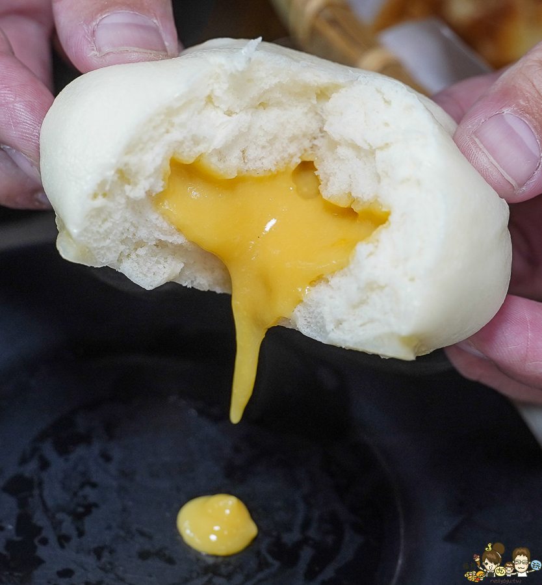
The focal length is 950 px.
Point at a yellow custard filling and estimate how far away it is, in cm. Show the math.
Pixel: (264, 244)
Edge pixels: (239, 419), (251, 175)
Apparent size = √((251 - 239)² + (419 - 175)²) = 244 px
True size ≈ 4.5 cm
Distance = focal length · true size / apparent size = 950 · 4.5 / 244 = 17.5 cm
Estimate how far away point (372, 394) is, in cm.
22.7
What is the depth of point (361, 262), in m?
0.17
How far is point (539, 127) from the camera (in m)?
0.17
